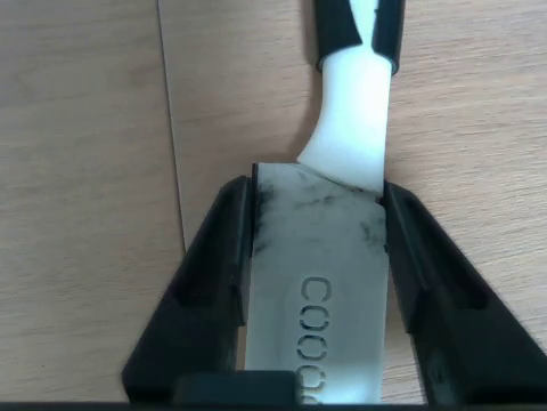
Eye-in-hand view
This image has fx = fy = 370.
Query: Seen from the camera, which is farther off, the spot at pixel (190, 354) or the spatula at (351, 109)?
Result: spatula at (351, 109)
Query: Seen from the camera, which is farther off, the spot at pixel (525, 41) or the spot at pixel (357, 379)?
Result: spot at pixel (525, 41)
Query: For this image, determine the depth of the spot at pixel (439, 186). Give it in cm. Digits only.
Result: 14.5
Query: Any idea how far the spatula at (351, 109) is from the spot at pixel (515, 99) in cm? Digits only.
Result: 7.2
